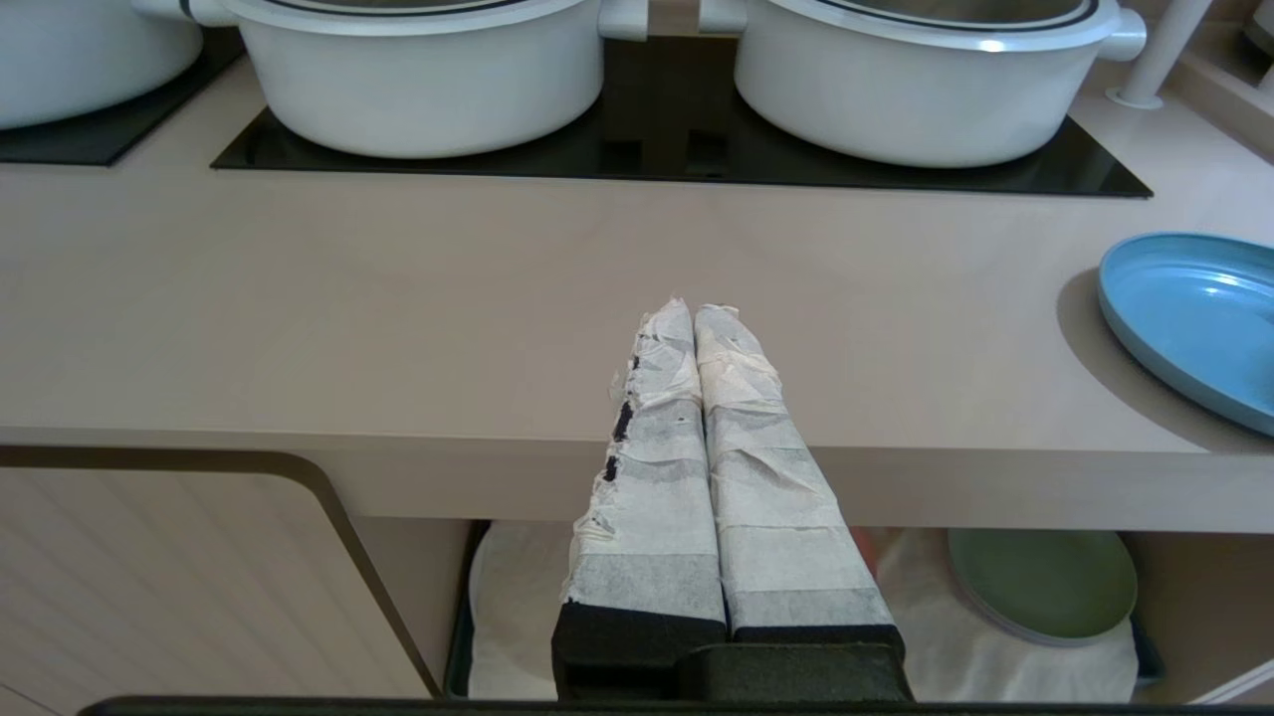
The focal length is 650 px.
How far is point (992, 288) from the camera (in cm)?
46.1
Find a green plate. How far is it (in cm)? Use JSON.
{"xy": [1040, 583], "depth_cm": 74.8}
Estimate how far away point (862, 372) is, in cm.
39.7
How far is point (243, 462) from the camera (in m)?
0.374
